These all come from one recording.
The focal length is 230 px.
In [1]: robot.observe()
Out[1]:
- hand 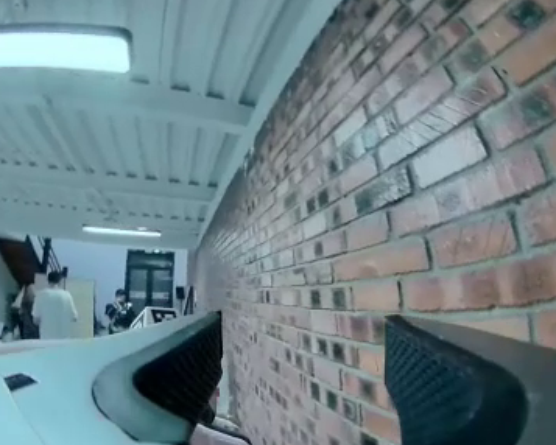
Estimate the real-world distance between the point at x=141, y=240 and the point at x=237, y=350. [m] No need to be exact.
3.5 metres

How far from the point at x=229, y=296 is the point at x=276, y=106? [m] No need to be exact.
1.2 metres

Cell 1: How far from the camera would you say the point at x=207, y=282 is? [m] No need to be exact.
2.6 metres

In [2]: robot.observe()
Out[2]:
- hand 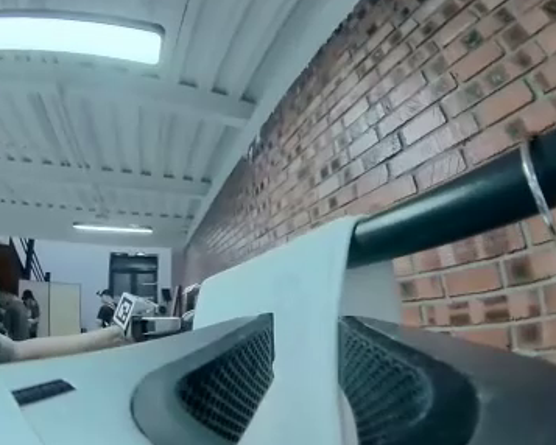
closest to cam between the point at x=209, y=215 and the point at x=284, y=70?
the point at x=284, y=70

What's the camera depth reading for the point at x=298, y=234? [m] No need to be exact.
0.9 metres

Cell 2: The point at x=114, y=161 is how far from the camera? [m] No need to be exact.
2.3 metres

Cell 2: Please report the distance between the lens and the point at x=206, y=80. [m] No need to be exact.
1.5 metres

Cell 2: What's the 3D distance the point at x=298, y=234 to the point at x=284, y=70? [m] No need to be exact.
0.9 metres

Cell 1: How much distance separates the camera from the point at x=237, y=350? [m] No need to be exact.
1.3 metres

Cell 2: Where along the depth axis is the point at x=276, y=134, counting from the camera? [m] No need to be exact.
1.2 metres

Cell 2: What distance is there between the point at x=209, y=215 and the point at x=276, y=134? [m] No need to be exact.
1.6 metres

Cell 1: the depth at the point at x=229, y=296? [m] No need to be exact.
1.5 metres

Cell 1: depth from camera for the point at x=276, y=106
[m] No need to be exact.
0.9 metres

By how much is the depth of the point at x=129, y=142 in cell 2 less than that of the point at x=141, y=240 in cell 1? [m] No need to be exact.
1.9 metres

